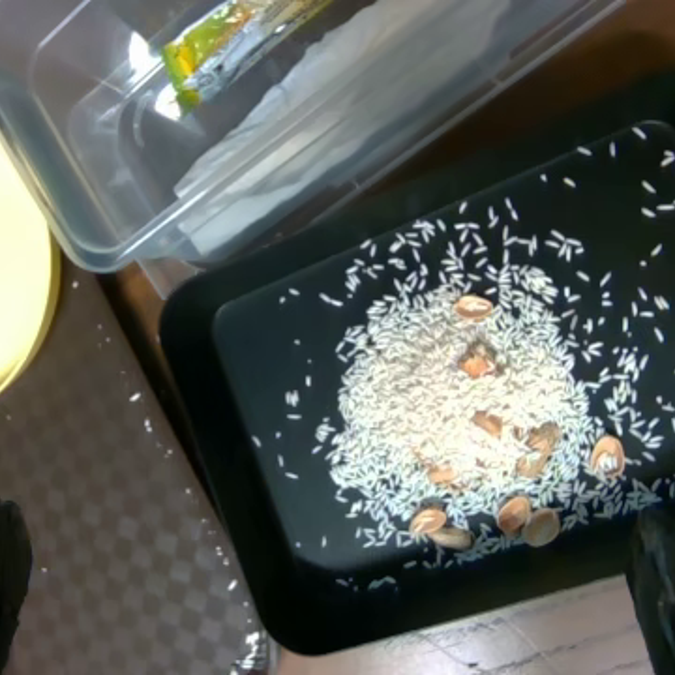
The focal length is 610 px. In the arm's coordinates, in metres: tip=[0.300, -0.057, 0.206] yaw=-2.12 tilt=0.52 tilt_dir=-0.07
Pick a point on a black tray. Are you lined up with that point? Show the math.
Black tray: at (323, 617)
Where the gripper would land: (433, 419)
Error right in the picture ≈ -0.054 m
Error up in the picture ≈ -0.102 m
Picture right, in the arm's axes = (cos(yaw), sin(yaw)) = (cos(-2.12), sin(-2.12)) = (-0.522, -0.853)
Picture up, in the arm's axes = (-sin(yaw), cos(yaw)) = (0.853, -0.522)
Move = error right * picture right + error up * picture up = -0.054 * (-0.522, -0.853) + (-0.102) * (0.853, -0.522) = (-0.059, 0.099) m
New position = tip + move = (0.300, -0.057) + (-0.059, 0.099) = (0.241, 0.042) m
Length of the move = sqrt((-0.059)^2 + 0.099^2) = 0.115 m
Lined up (within 0.02 m)? 0.115 >= 0.02, so no
